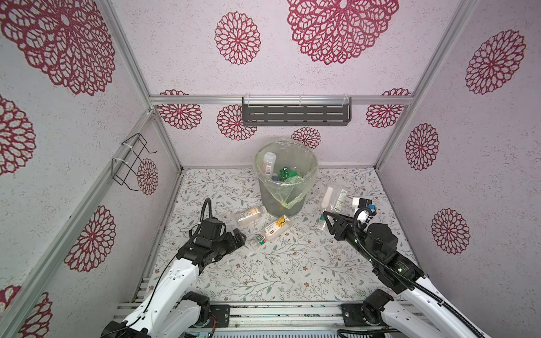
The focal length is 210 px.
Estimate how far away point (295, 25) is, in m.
0.752
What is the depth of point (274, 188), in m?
0.808
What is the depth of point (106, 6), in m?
0.687
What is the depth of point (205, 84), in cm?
90.8
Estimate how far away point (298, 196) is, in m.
0.873
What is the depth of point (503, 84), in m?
0.610
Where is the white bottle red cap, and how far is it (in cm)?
(269, 161), 91.7 cm
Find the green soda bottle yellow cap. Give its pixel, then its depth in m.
(285, 173), 0.889 m
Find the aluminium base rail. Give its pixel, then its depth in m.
(222, 316), 0.745 m
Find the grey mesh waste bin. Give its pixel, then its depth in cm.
(286, 170), 89.7 cm
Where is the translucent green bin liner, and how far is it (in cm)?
(286, 168), 90.0 cm
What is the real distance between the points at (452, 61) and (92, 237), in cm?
139.0
